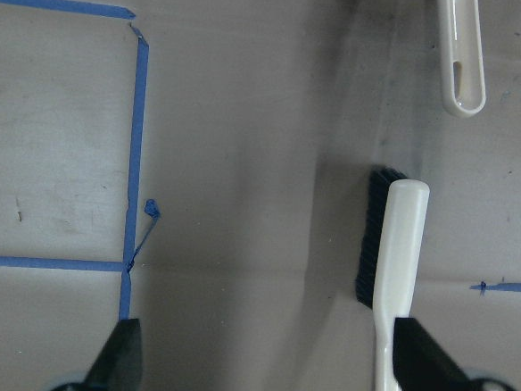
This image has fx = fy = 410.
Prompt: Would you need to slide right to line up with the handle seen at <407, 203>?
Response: Yep

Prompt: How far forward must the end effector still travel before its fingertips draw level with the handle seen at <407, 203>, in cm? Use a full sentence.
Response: Counting only the direction the gripper points, the handle seen at <407, 203> is ahead of the jaw tips by 21.5 centimeters.

